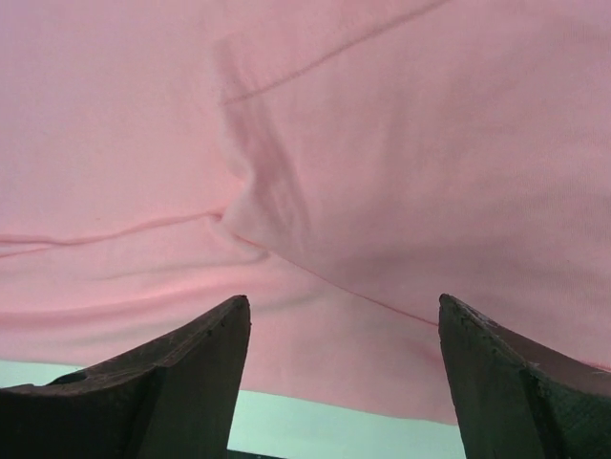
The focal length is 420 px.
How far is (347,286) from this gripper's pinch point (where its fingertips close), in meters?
0.040

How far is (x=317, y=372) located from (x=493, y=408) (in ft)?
0.412

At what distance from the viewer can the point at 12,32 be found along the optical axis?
0.718 feet

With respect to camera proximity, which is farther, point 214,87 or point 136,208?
point 136,208

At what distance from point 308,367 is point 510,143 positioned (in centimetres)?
13.8

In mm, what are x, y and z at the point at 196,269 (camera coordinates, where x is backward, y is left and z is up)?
(-214, 54, -20)

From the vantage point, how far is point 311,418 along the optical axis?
0.704 ft

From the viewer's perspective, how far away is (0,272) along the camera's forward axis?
10.68 inches

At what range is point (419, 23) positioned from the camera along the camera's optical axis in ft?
0.488

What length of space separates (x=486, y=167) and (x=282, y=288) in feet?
0.347

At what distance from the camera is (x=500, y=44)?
5.53 inches

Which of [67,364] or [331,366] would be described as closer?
[331,366]

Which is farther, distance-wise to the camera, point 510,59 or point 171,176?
point 171,176

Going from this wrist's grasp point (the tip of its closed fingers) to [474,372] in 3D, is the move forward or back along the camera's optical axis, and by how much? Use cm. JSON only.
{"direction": "back", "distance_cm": 4.7}

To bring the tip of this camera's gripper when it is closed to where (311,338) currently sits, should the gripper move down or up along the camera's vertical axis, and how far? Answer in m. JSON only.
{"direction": "down", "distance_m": 0.024}

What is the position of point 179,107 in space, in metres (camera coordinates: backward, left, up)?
(-0.194, 0.056, 0.055)

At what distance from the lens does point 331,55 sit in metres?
0.164

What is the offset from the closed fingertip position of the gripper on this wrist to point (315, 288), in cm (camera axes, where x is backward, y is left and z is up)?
(-4.5, 0.9, 0.1)

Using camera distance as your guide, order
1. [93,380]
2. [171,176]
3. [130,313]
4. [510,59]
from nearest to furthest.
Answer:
[93,380]
[510,59]
[171,176]
[130,313]

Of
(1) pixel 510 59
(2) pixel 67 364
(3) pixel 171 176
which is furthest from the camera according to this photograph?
(2) pixel 67 364

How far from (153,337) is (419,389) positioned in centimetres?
14.7

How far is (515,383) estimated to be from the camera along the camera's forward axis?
76mm

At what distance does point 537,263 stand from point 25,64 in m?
0.258

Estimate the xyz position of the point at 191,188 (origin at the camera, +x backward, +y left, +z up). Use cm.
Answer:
(-20.4, 5.4, 1.9)

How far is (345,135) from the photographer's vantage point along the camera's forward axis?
0.556ft

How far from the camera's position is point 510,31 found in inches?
5.44

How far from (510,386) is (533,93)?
10.9 centimetres
